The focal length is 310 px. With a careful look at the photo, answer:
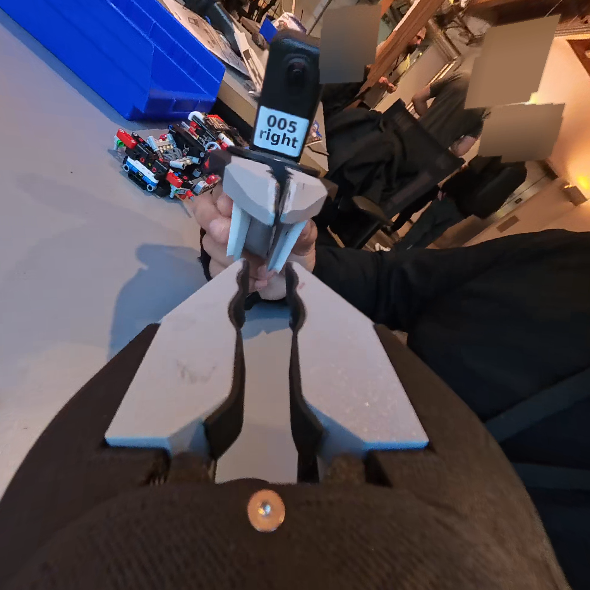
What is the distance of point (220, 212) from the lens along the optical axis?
235 mm

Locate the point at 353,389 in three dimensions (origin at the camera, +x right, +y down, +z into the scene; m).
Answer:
(0.014, 0.022, 0.076)

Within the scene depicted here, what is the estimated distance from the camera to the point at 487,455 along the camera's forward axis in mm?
65

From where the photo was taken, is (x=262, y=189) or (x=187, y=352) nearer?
(x=187, y=352)

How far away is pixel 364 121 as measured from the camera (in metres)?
1.205

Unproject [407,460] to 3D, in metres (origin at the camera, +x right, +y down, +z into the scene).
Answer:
(0.021, 0.032, 0.063)

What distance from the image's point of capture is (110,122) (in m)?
0.372

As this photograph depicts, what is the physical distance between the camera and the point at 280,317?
364 mm

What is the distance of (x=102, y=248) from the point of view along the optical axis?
25.1 cm

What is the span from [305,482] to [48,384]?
211 mm

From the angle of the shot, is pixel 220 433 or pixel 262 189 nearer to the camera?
pixel 220 433

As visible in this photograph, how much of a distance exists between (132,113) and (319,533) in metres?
0.495

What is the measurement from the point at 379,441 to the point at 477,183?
101.22 inches

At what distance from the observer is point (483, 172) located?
86.46 inches

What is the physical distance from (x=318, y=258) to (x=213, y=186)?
0.580 ft

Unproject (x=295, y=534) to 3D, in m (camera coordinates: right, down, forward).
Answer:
(0.000, 0.036, 0.048)

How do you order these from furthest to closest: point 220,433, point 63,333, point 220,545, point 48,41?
1. point 48,41
2. point 63,333
3. point 220,433
4. point 220,545

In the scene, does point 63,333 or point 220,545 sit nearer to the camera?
point 220,545

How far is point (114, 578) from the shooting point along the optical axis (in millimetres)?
41

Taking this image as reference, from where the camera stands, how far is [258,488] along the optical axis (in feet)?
0.172

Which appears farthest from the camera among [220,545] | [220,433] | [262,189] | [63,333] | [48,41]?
[48,41]

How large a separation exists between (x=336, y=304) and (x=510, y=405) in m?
0.248

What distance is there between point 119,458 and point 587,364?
1.072 ft
